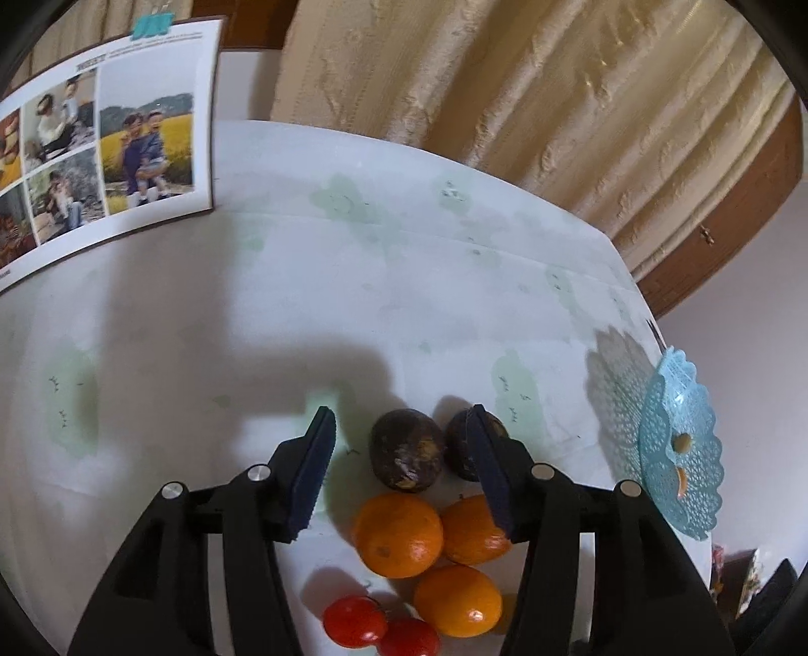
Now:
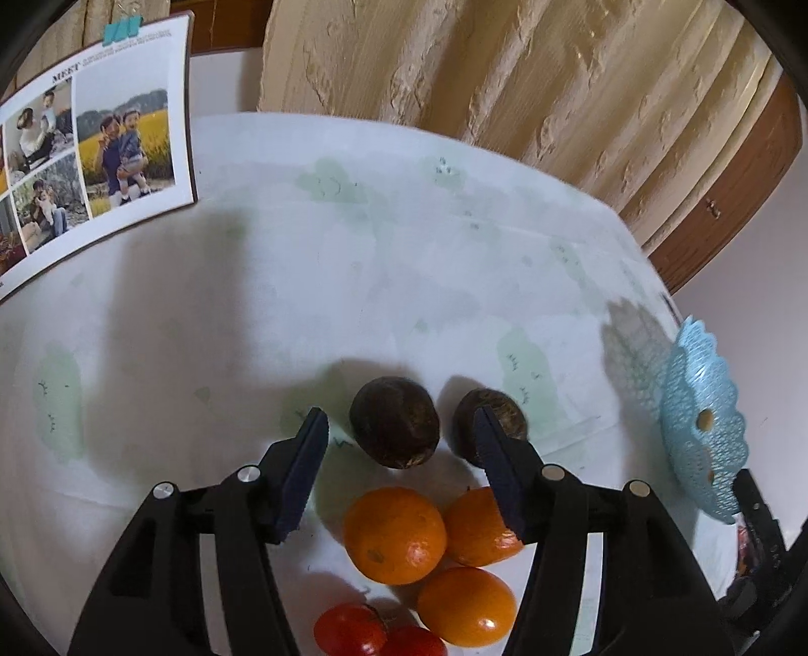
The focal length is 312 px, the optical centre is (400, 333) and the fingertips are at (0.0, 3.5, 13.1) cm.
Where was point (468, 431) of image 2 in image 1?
[458, 442]
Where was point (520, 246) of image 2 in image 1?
[517, 272]
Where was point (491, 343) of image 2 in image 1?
[486, 366]
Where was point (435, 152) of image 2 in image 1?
[443, 175]
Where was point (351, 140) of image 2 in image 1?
[364, 158]
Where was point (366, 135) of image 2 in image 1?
[379, 154]
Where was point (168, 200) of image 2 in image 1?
[186, 204]
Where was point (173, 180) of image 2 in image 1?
[193, 185]
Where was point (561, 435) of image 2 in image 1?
[545, 452]
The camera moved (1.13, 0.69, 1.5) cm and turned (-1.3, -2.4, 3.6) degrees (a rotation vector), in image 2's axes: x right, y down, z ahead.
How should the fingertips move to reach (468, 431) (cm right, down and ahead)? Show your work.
In image 1: (458, 442)
Lens distortion: too large to triangulate
Estimated depth: about 13.9 cm
Right of the camera: about 3.2 cm
Down from the camera: about 4.6 cm
Offset = (right, down, depth) - fingertips = (3.2, 4.6, 13.9) - (0.0, 3.5, 13.1) = (3.2, 1.1, 0.8) cm
Between the fingers? maybe
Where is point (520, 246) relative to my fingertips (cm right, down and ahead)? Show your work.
In image 1: (517, 272)
Lens distortion: too large to triangulate
Estimated depth: about 24.9 cm
Right of the camera: about 10.4 cm
Down from the camera: about -7.6 cm
Offset = (right, down, depth) - fingertips = (10.4, -7.6, 24.9) - (0.0, 3.5, 13.1) = (10.4, -11.1, 11.8) cm
Between the fingers? no
